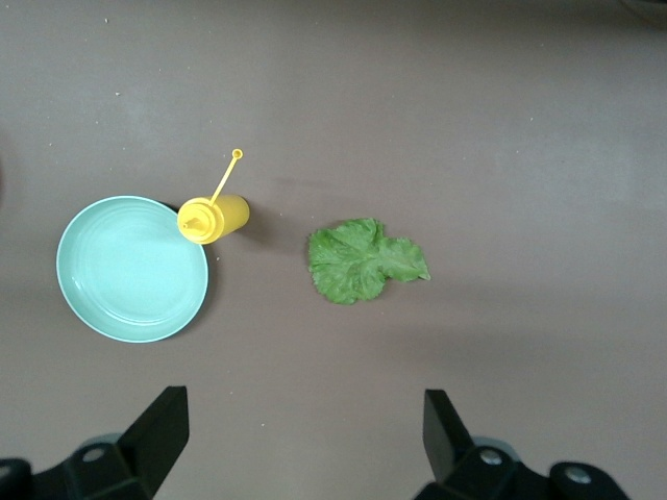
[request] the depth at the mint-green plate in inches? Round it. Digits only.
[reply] 22
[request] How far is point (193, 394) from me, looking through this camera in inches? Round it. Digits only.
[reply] 23
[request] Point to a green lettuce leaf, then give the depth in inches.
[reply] (365, 260), 22 inches
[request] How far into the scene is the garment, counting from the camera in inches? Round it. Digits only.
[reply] Garment not visible
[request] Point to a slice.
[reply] Not in this picture
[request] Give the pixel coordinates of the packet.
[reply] Packet not found
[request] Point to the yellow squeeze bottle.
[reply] (214, 218)
